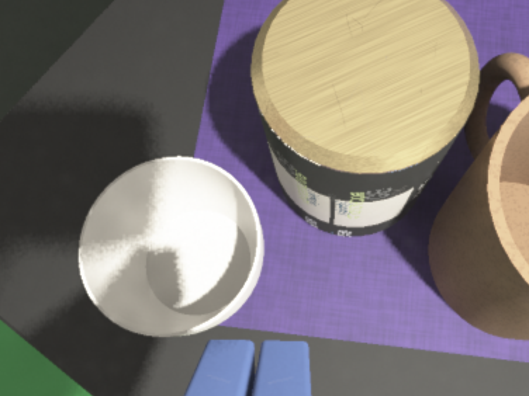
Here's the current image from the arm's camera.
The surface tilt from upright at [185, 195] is 17°.
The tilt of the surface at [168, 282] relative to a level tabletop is 0°.
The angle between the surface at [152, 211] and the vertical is 17°.
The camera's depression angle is 74°.
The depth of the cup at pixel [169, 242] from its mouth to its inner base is 50 mm.
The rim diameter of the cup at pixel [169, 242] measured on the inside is 68 mm.
